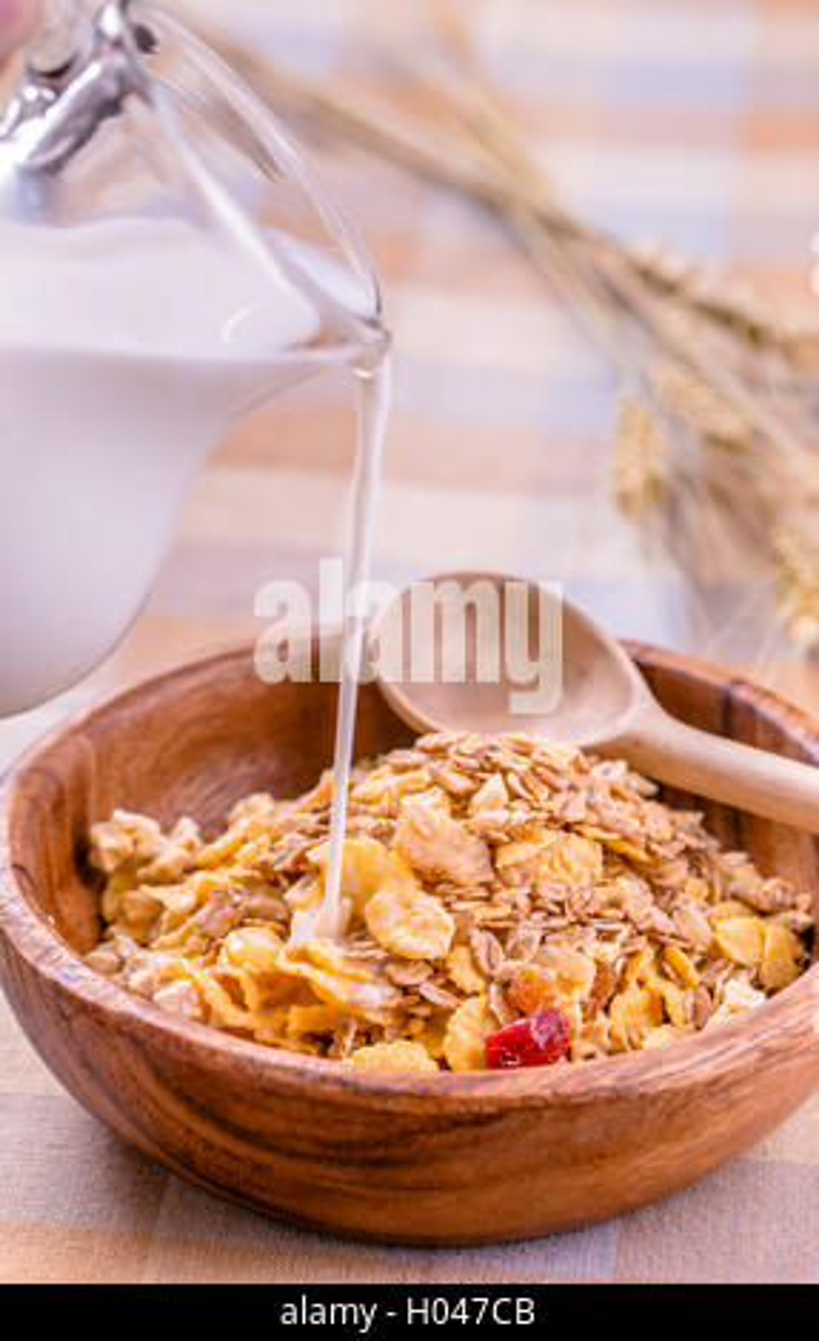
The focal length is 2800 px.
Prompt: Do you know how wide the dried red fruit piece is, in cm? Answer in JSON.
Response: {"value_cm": 0.8}

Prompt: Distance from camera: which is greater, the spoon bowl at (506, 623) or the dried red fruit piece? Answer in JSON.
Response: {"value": "spoon bowl"}

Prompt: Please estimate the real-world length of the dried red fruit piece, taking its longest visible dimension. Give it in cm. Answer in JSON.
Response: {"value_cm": 1.5}

